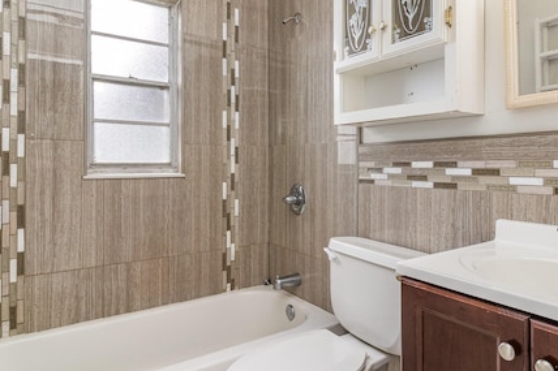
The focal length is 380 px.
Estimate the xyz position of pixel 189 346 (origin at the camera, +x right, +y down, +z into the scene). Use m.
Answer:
(-0.46, 0.86, 2.18)

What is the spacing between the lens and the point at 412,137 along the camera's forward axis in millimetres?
1446

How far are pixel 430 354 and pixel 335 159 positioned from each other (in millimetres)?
1147

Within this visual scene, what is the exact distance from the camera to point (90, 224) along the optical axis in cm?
203

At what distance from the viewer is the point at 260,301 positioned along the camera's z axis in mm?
2358

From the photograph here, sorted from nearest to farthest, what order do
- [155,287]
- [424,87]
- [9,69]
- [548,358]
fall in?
[548,358] < [424,87] < [9,69] < [155,287]

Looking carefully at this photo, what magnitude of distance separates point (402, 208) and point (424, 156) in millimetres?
239

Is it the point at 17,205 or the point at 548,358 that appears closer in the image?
the point at 548,358

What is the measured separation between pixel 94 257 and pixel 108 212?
224 mm

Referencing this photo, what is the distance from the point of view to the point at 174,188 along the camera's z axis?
2222 millimetres

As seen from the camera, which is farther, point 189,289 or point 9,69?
point 189,289

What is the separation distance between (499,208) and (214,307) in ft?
5.43

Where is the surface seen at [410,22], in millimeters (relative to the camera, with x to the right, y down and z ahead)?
(452, -561, 1233)

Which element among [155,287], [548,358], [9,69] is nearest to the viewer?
[548,358]

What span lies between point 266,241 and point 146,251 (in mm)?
719

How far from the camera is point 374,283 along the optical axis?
4.56 ft

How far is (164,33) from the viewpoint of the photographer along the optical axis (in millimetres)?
2245

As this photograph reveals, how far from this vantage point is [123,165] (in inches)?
85.0

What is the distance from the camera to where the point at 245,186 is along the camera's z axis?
8.02 feet

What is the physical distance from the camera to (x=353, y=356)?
55.0 inches

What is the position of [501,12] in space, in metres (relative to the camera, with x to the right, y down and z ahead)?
(0.70, -0.55, 1.10)

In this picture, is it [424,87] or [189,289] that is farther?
[189,289]

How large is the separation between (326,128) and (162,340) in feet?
4.59
